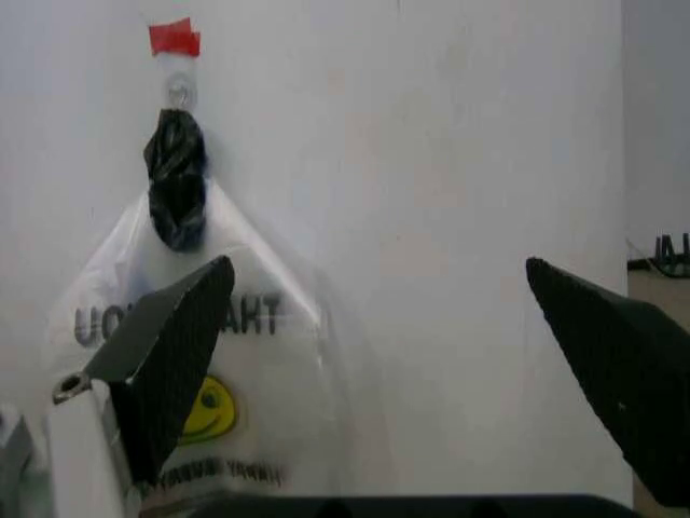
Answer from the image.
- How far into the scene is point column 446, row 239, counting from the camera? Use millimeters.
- Roughly 410 mm.
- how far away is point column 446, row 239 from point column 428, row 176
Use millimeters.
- approx 59 mm
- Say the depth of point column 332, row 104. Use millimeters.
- I'd estimate 403 mm.
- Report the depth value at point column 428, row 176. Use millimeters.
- Approximately 405 mm.
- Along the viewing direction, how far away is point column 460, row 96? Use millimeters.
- The camera is 396 mm from point column 460, row 96.
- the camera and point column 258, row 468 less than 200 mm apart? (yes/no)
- no
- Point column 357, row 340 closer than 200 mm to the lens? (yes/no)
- no
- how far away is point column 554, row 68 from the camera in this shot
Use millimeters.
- Estimated at 390 mm.
